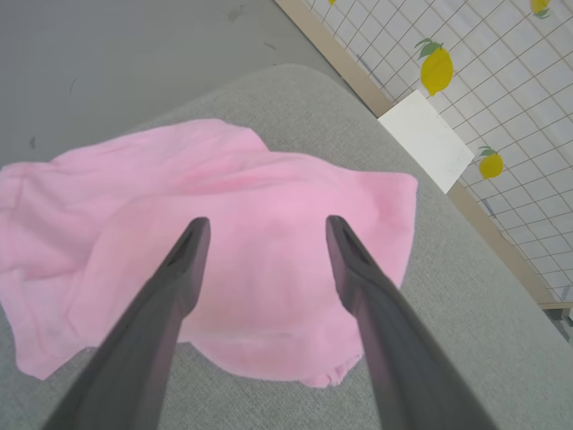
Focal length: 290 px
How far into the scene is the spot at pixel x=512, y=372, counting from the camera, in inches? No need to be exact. 10 in
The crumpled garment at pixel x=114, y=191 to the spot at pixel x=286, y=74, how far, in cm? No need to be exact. 21 cm
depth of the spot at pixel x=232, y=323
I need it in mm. 124 mm
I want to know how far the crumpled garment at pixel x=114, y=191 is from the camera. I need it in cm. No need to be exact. 18 cm
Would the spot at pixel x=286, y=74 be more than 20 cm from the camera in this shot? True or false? true
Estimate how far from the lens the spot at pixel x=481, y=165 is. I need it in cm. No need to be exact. 73 cm
